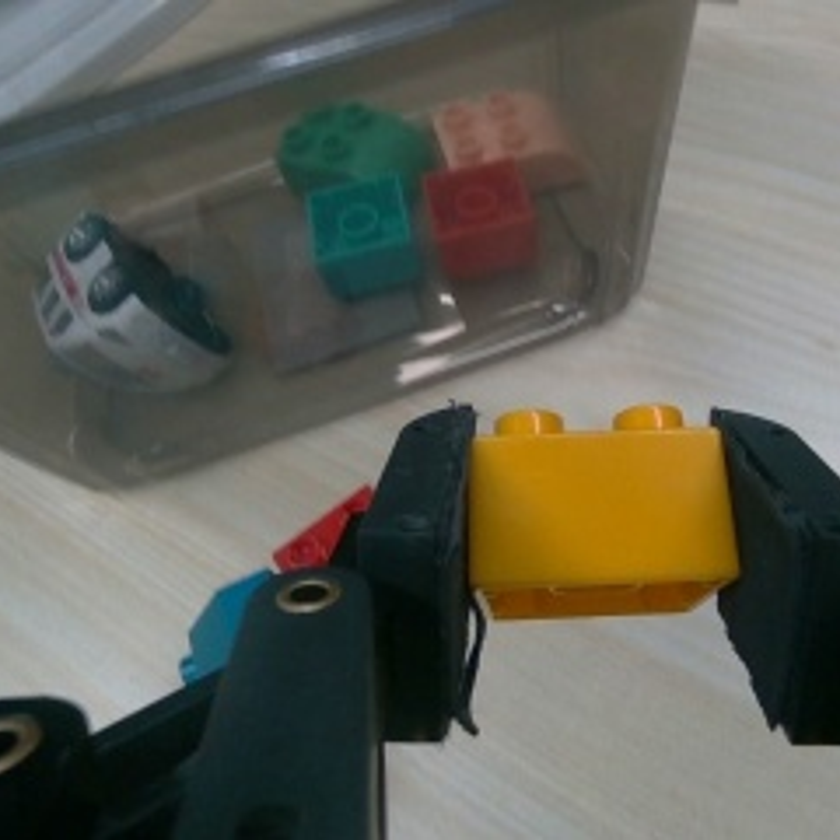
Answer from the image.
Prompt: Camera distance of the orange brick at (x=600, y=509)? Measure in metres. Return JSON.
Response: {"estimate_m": 0.093}

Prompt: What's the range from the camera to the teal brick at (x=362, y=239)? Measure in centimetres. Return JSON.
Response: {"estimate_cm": 17.2}

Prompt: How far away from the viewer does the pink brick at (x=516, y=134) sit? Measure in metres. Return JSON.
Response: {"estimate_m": 0.161}

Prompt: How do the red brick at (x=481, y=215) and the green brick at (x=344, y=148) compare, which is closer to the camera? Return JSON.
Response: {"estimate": "green brick"}

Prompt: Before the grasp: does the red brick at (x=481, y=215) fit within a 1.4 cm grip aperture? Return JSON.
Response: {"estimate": false}

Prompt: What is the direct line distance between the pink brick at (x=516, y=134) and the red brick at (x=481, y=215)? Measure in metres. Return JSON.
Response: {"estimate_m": 0.023}

